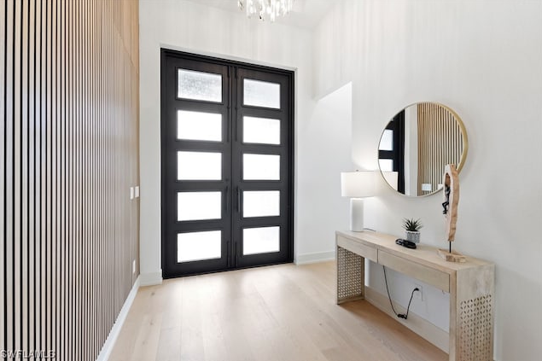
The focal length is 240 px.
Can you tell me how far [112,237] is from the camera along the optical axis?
1.88m

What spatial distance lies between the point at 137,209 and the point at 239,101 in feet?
6.28

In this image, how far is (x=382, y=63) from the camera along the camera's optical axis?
2.43 metres

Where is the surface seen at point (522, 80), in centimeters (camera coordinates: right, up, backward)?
(149, 59, -144)

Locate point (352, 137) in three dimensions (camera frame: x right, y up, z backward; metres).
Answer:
(0.95, 0.49, -2.82)

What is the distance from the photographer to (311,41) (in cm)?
377

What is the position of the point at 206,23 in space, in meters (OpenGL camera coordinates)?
(-0.85, 2.04, -3.18)

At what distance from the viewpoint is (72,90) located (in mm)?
1252

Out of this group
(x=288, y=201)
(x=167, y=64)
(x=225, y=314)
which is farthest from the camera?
(x=288, y=201)

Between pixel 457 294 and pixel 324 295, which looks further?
pixel 324 295

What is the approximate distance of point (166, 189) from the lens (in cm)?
314

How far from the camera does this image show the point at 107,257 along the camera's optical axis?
1.76 m

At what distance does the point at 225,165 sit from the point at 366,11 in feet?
8.03

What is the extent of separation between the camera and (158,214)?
2.99 metres

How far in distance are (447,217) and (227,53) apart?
3.10 meters

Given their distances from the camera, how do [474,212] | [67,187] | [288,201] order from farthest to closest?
[288,201], [474,212], [67,187]

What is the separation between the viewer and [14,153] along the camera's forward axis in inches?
33.7

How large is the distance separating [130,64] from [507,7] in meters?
3.04

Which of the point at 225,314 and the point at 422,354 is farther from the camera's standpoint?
the point at 225,314

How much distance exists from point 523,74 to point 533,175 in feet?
1.96

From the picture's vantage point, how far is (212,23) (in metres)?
3.21

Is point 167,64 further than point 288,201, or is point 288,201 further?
point 288,201

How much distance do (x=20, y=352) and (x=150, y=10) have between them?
11.2ft
